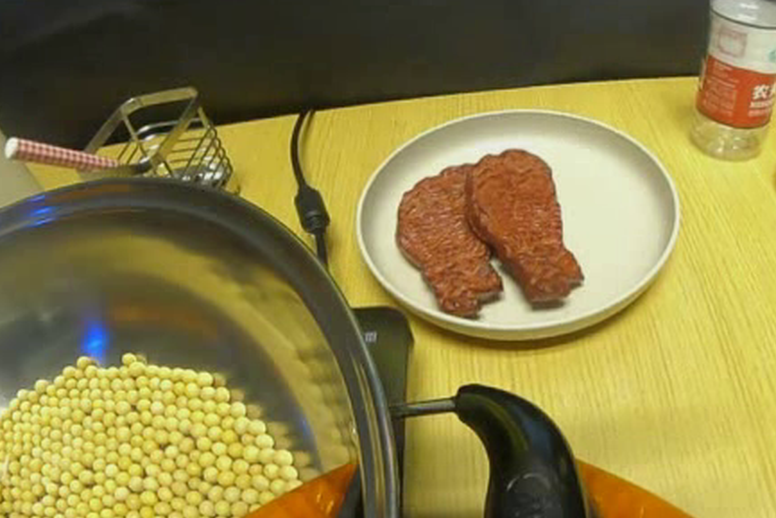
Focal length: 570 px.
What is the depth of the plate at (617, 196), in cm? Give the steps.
Physical size ≈ 20.9 cm
Edges: (357, 224), (678, 224)
Size in the image = 678 − 357 = 321 px
Depth = focal length × physical size / size in the image = 570 × 20.9 / 321 = 37.1 cm
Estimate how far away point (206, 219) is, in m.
0.181
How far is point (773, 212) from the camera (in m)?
0.366
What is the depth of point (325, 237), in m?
0.401
